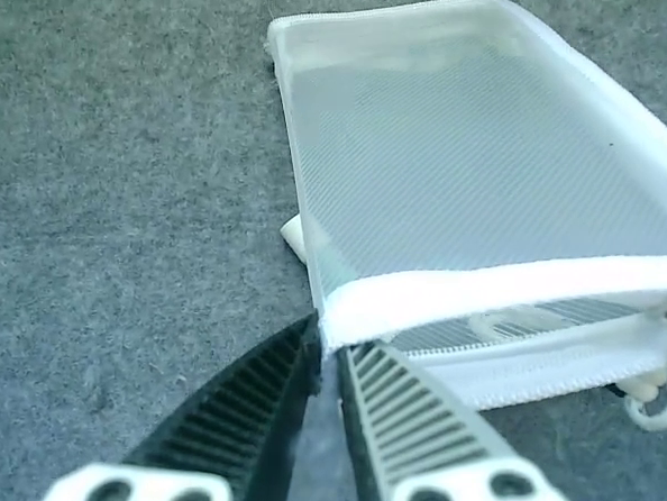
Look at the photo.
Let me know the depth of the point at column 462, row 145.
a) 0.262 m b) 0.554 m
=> a) 0.262 m
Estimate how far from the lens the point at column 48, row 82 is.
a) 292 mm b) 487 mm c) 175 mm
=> a) 292 mm
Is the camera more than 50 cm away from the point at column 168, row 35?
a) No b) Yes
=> a) No
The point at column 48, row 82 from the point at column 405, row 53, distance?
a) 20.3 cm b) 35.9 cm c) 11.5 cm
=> a) 20.3 cm
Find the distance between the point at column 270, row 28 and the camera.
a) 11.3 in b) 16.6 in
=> a) 11.3 in
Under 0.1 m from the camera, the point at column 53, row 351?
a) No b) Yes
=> a) No
